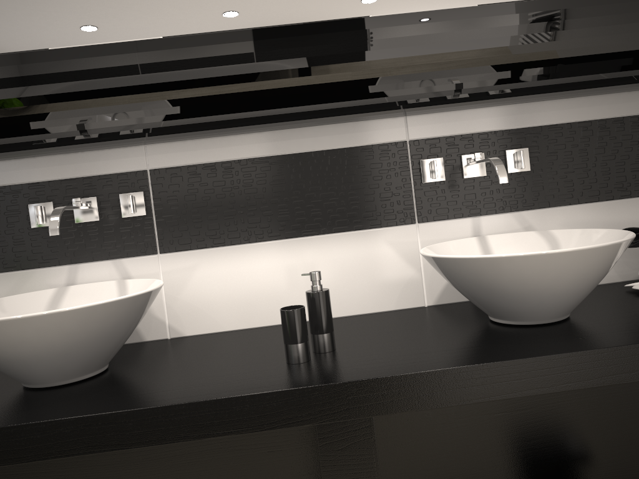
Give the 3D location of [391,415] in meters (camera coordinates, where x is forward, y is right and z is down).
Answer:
(1.67, 0.22, 0.59)

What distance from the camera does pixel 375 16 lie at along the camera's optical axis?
1564 mm

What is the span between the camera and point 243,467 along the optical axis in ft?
5.41

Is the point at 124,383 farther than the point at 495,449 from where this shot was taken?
No

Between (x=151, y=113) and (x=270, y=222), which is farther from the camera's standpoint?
(x=270, y=222)

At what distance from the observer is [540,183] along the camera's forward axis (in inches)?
73.2

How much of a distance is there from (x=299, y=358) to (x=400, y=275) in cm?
61

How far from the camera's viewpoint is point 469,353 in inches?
50.3

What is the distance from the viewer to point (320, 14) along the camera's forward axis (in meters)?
1.55

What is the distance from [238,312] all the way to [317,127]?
0.66 meters

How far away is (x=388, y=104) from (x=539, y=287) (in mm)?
706

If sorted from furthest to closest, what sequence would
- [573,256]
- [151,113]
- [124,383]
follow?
1. [151,113]
2. [124,383]
3. [573,256]

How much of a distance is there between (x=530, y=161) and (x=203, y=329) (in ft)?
4.01

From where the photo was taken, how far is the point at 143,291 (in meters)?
1.40

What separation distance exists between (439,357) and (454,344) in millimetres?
105

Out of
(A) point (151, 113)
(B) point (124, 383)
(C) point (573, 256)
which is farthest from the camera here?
(A) point (151, 113)

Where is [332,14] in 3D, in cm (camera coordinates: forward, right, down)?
(155, 4, -58)

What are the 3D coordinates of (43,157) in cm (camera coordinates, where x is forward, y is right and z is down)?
(178, -89, -21)

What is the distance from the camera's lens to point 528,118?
1.85 metres

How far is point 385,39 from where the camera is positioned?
1.57 m

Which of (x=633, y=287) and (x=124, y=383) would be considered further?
(x=633, y=287)

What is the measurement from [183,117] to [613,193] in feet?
4.69

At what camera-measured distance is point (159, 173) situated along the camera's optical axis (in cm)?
180
